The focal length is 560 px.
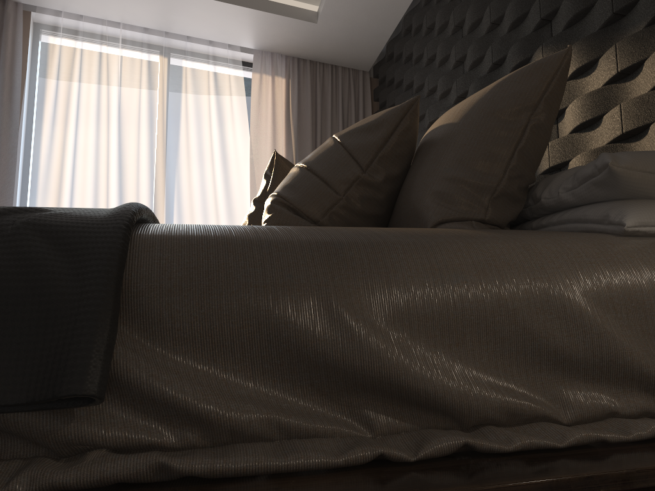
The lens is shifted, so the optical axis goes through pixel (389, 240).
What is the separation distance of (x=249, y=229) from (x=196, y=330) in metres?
0.20

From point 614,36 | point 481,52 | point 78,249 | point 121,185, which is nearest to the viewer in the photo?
point 78,249

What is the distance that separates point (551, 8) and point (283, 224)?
55.8 inches

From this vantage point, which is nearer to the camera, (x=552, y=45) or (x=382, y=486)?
(x=382, y=486)

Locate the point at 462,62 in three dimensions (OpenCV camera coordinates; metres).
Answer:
(0.39, -0.95, 3.00)

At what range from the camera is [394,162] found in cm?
149

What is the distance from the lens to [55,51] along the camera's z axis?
3720 mm

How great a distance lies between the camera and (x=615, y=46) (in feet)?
5.84

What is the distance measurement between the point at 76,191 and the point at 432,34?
247cm

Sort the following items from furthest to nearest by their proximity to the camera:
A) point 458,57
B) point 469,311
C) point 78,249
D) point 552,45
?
1. point 458,57
2. point 552,45
3. point 469,311
4. point 78,249

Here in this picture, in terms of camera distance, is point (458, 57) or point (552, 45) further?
point (458, 57)

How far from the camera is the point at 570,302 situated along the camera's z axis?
85cm

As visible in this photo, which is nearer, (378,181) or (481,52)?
(378,181)

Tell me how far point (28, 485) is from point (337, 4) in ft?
11.8

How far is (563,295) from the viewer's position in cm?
85

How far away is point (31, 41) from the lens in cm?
363

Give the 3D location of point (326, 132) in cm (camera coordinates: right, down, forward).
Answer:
(-50, -85, 447)

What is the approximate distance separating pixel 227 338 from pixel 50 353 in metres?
0.19

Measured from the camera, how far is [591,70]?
195 centimetres

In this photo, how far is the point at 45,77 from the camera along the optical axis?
12.0ft

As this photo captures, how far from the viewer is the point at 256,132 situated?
420cm

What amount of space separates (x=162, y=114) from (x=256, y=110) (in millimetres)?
667

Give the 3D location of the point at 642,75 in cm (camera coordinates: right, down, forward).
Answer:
(77, -50, 170)
